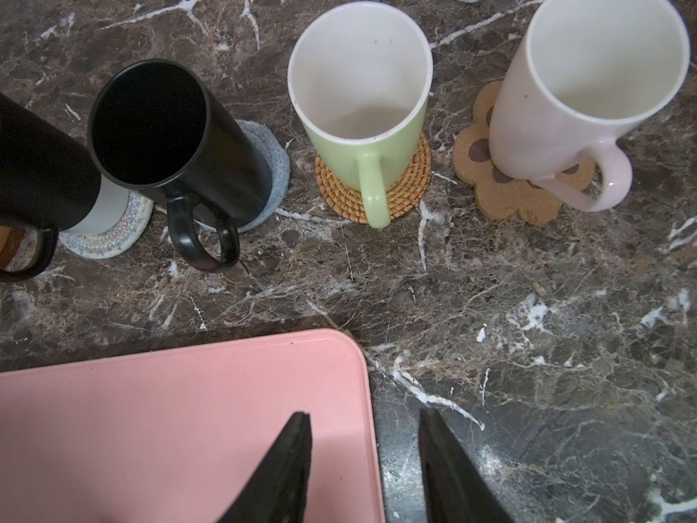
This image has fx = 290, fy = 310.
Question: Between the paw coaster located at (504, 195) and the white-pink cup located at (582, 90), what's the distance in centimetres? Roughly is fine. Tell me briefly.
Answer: About 8 centimetres, straight-line.

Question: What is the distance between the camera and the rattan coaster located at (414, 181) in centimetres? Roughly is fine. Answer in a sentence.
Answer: I'd say 26 centimetres.

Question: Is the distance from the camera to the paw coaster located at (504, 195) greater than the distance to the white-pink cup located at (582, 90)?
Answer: yes

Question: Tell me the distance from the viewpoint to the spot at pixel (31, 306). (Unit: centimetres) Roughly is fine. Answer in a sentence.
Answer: It's 30 centimetres away.

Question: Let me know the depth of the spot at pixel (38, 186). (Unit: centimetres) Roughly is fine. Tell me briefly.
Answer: Around 22 centimetres.

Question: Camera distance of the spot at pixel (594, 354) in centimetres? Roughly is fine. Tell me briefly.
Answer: Somewhere near 23 centimetres.

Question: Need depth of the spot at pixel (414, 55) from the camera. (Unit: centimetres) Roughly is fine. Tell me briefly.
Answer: Maybe 17 centimetres.

